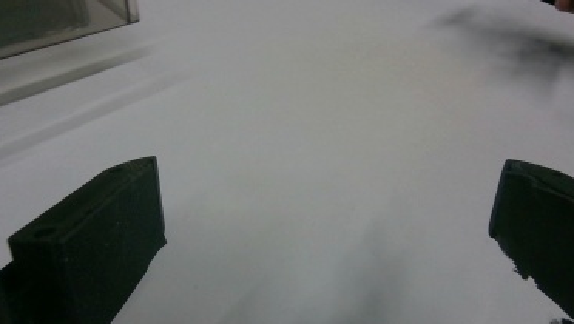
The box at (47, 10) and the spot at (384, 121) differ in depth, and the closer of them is the box at (47, 10).
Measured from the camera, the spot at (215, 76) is 9.1 inches away.
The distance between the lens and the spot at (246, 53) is 10.2 inches.
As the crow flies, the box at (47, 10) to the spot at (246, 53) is 5.1 inches.
